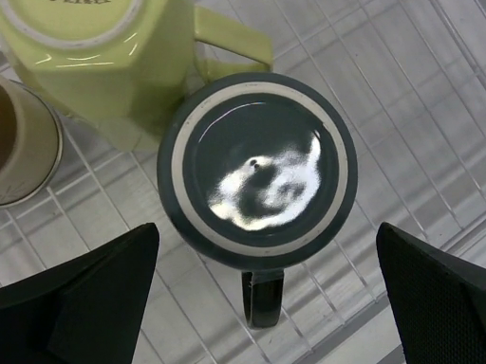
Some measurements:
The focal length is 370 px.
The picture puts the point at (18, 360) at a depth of 2.8 inches.
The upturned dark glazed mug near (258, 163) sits 5.9 inches from the camera.
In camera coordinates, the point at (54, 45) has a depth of 4.9 inches.
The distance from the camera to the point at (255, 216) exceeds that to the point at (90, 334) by 2.0 inches.
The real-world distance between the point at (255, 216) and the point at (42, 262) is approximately 7.5 inches.
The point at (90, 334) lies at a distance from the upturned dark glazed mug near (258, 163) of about 3.3 inches.
